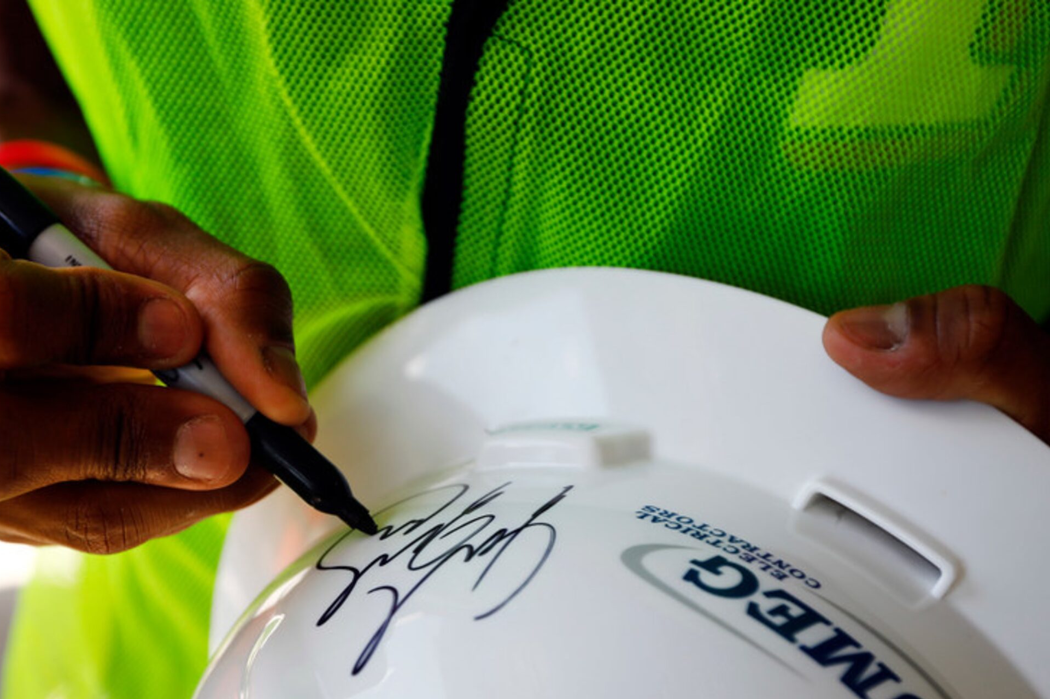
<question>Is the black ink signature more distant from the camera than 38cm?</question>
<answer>nope</answer>
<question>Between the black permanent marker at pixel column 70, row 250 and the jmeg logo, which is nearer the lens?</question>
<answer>the jmeg logo</answer>
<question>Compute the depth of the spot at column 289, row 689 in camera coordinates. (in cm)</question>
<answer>29cm</answer>
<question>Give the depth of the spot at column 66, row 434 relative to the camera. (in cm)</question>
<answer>32cm</answer>
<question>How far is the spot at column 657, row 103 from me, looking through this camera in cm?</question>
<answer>32cm</answer>
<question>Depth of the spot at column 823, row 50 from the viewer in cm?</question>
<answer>30cm</answer>
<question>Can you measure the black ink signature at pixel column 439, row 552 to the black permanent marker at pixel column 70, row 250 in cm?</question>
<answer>11cm</answer>
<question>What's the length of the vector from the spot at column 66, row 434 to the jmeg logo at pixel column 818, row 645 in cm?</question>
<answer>15cm</answer>
